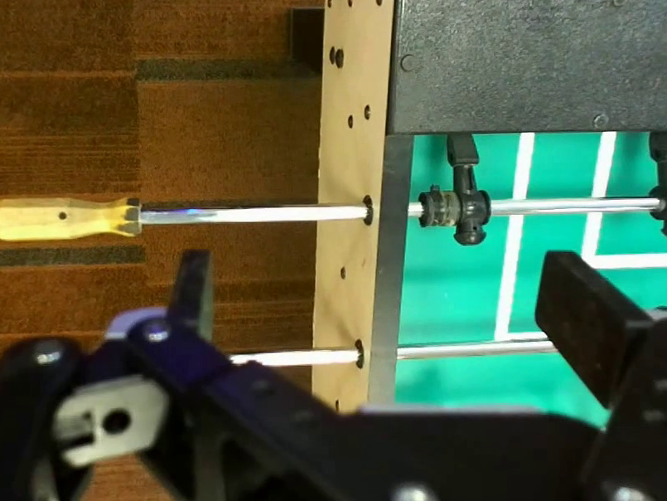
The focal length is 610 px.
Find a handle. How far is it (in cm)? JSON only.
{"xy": [28, 220], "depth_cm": 54.6}
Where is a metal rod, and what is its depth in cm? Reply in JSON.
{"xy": [293, 357], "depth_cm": 60.5}
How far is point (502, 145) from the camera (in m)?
0.65
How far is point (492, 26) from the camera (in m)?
0.49
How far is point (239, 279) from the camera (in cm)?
157.0
